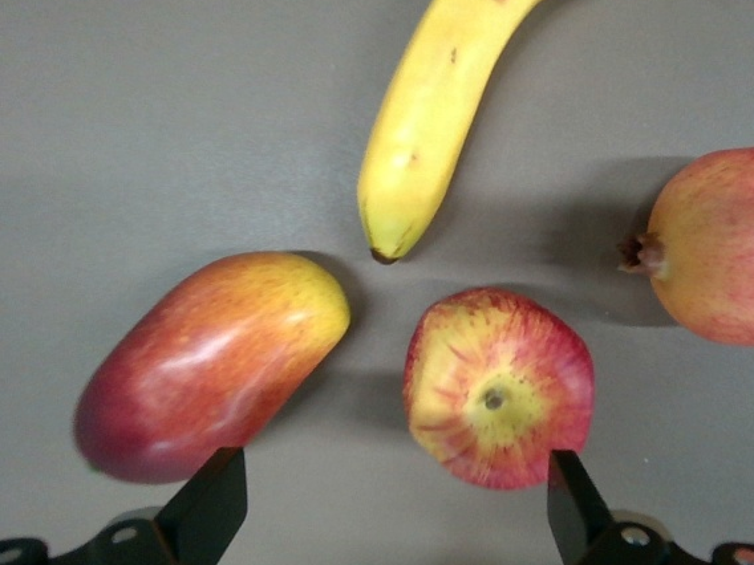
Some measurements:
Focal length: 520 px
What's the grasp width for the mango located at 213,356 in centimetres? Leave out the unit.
6.1

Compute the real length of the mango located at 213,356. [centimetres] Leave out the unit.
11.4

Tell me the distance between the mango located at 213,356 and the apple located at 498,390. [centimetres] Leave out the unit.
10.2

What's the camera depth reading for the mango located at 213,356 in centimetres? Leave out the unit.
18.4

